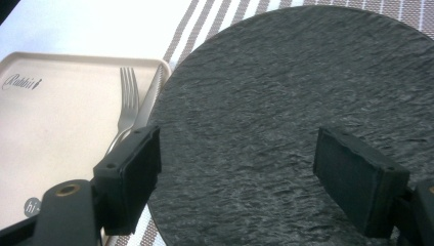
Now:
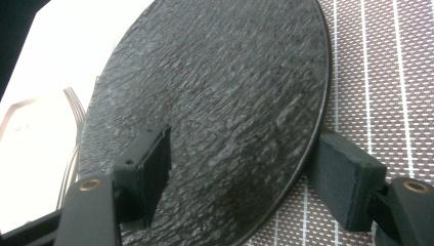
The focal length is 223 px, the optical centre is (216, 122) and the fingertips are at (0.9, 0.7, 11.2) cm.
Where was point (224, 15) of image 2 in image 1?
[343, 55]
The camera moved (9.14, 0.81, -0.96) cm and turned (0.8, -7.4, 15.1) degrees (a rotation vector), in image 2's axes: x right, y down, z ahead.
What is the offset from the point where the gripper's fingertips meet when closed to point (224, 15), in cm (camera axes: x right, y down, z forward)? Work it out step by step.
Same point in image 1: (343, 55)
Lens distortion: small
Without the rotation = (343, 55) rotated by (-0.8, 7.4, -15.1) degrees = (359, 16)
Parallax in x = 359 - 224 = 135 px
Pixels from centre = 359 - 216 = 143 px
Depth = (focal length * move right - pixels from centre * move ahead) / parallax = (223 * 9.14 - 143 * (-0.96)) / 135 = (2038.22 - (-137.28)) / 135 = 2175.5 / 135 = 16.1 cm
Right of the camera = (x - centre x) * depth / focal length = (224 - 216) * 16.1 / 223 = 0.6 cm
Down from the camera = (y - centre y) * depth / focal length = (15 - 122) * 16.1 / 223 = -7.7 cm
Offset = (right, down, depth) - fingertips = (0.6, -7.7, 16.1) - (0.9, 0.7, 11.2) = (-0.3, -8.4, 4.9) cm
Between the fingers? no
